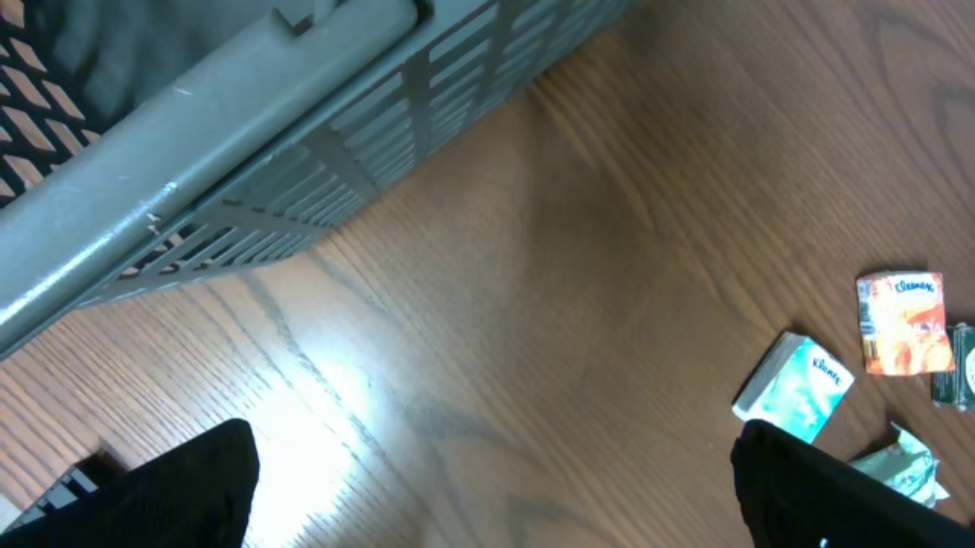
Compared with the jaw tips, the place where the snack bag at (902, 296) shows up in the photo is higher.
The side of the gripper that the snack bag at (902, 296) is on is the right.
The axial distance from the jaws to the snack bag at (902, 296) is 24.1 cm.
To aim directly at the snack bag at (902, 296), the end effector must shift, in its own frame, down.
